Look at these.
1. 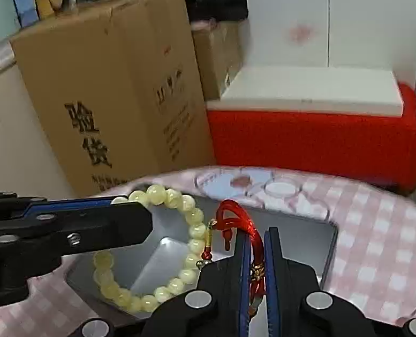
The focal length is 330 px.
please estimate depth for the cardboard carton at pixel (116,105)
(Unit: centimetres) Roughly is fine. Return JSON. {"estimate_cm": 79}
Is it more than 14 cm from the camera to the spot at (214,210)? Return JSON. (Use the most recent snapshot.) {"estimate": true}
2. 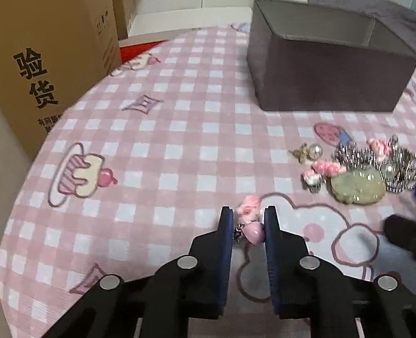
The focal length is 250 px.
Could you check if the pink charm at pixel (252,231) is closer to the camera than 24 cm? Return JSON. {"estimate": true}
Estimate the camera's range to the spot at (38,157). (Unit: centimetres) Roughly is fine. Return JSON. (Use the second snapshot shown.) {"estimate_cm": 17}
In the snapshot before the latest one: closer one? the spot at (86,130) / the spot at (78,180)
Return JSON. {"estimate": "spot at (86,130)"}
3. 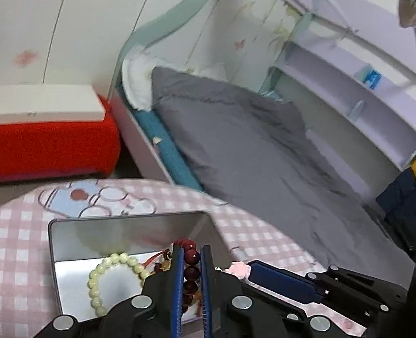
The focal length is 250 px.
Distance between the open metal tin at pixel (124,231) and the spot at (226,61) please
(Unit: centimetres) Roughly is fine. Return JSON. {"estimate_cm": 156}
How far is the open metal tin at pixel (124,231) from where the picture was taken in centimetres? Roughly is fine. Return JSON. {"estimate_cm": 20}
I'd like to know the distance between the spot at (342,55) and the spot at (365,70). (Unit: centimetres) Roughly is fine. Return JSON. {"estimate_cm": 23}
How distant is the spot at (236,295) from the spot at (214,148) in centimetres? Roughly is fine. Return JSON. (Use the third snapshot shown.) {"estimate_cm": 85}
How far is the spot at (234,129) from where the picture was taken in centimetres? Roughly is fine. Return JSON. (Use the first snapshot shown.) {"estimate_cm": 114}
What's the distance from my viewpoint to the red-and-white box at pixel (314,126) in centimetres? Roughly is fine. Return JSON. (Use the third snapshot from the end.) {"estimate_cm": 102}
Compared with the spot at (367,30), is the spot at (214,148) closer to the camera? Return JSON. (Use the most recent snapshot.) {"estimate": true}
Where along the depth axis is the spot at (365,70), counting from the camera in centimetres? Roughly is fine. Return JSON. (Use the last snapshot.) {"estimate_cm": 126}
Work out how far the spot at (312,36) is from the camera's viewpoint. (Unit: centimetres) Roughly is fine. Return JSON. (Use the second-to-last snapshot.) {"estimate_cm": 23}
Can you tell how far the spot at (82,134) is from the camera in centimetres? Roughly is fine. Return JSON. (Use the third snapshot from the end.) {"estimate_cm": 92}
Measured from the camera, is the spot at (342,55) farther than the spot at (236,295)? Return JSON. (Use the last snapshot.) {"estimate": true}
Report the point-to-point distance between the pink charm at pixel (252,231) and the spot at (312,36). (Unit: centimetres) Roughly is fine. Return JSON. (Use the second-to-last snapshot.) {"estimate_cm": 21}
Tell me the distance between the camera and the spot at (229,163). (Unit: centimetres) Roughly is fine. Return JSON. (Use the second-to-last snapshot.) {"estimate_cm": 17}
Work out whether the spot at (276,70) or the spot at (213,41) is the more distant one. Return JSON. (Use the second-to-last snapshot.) {"estimate": "spot at (213,41)"}
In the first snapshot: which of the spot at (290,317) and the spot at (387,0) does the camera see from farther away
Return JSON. {"estimate": "spot at (387,0)"}
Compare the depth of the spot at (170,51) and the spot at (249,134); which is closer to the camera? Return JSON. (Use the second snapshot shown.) {"estimate": "spot at (249,134)"}
